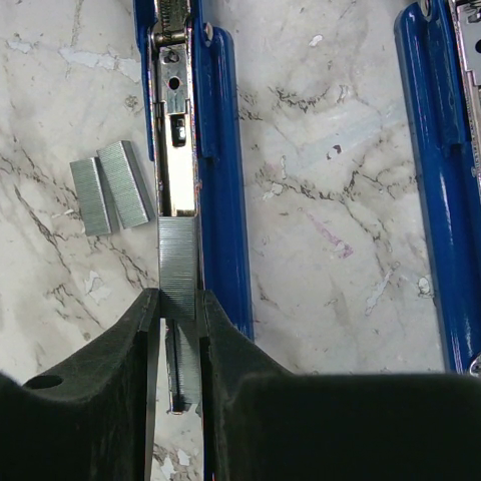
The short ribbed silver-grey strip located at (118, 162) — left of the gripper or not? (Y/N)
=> Y
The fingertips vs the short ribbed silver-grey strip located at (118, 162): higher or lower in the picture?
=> lower
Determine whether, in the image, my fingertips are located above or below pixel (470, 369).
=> above
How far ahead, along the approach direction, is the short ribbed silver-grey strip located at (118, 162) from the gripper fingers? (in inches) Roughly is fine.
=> 2 in
